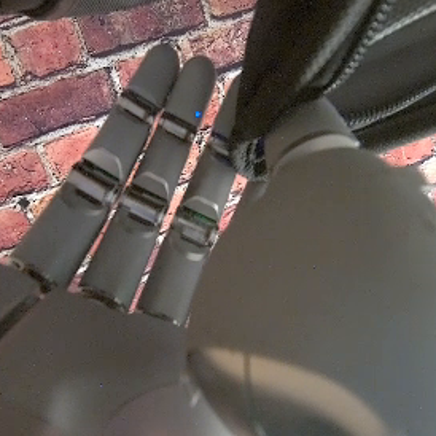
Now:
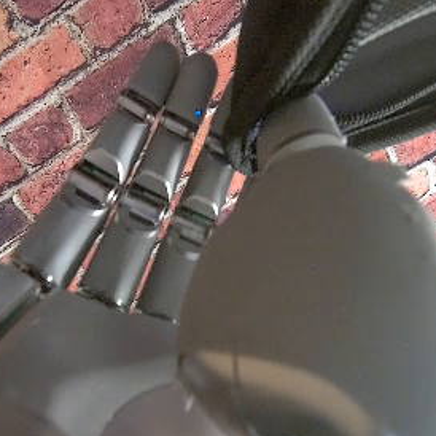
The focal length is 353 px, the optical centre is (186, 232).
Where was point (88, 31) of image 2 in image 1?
[22, 55]
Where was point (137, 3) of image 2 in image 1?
[77, 44]
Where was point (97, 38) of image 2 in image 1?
[31, 64]
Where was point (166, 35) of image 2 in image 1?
[100, 80]
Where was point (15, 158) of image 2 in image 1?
out of view
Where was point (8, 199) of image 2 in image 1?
out of view
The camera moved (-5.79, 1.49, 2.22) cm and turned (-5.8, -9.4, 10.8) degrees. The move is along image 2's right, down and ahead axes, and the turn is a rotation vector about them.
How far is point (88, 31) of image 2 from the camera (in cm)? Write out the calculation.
Same point in image 1: (22, 55)
Lens distortion: small, but non-square pixels can throw off triangulation
Estimated depth ≈ 49.0 cm
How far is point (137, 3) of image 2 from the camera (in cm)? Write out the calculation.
Same point in image 1: (77, 44)
Lens distortion: small, but non-square pixels can throw off triangulation
Estimated depth ≈ 48.6 cm
